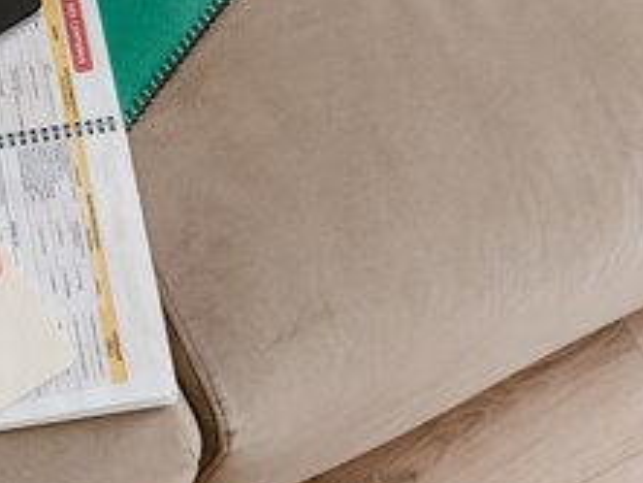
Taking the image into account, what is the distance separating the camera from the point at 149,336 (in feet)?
3.19

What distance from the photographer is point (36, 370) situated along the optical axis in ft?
3.07

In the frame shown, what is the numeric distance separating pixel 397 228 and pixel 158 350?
0.19 meters

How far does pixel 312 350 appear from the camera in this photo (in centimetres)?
101

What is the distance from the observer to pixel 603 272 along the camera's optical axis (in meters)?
1.12

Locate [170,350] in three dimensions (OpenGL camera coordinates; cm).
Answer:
(-10, -7, -98)

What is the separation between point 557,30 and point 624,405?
47 cm

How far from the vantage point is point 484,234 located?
1055mm

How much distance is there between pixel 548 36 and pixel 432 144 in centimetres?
13

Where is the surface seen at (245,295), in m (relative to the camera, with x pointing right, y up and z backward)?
(-0.05, -0.04, -1.00)

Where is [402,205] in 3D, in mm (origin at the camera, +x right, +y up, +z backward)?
(56, 26, -1040)

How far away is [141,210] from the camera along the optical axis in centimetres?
100

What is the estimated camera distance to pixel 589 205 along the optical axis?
3.56 feet

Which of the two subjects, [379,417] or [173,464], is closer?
[173,464]

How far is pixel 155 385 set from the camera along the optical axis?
962mm

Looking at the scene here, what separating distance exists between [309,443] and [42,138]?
303mm

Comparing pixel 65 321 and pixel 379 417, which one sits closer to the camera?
pixel 65 321

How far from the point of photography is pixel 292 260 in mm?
1012

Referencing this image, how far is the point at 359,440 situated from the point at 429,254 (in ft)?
0.75

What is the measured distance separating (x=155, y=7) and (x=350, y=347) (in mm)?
287
